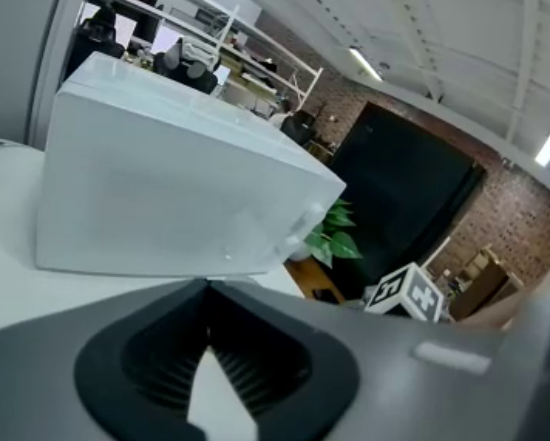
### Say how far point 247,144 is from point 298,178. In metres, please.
about 0.102 metres

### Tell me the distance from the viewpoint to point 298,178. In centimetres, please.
about 34.6 centimetres

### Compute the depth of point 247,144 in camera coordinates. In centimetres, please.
about 27.4 centimetres

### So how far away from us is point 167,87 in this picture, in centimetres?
about 30.0 centimetres

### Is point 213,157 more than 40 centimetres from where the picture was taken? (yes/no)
no

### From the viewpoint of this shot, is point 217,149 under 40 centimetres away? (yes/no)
yes

